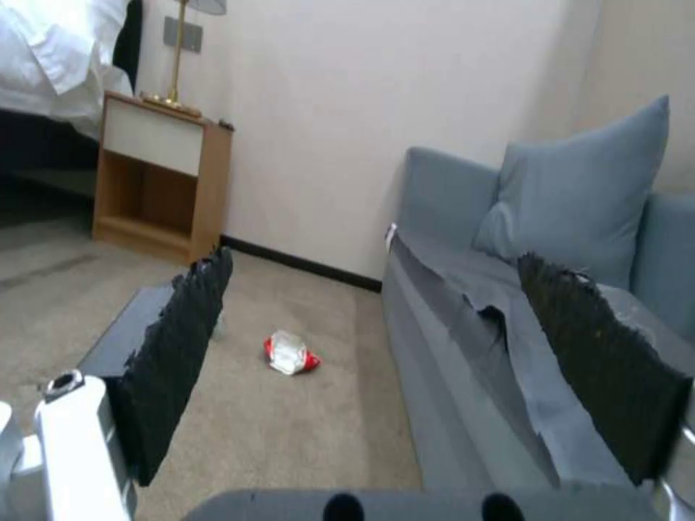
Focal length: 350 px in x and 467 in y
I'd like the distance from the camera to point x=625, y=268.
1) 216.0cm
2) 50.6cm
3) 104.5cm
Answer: 3)
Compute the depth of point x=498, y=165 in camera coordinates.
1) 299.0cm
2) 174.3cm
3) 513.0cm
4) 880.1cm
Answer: 2)
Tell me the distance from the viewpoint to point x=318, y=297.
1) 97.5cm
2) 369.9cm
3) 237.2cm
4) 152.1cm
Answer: 4)
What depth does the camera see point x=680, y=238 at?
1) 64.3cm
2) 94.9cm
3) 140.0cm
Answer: 2)
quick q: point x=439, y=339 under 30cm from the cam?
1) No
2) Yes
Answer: 1)
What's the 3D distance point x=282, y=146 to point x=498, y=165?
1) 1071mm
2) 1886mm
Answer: 1)
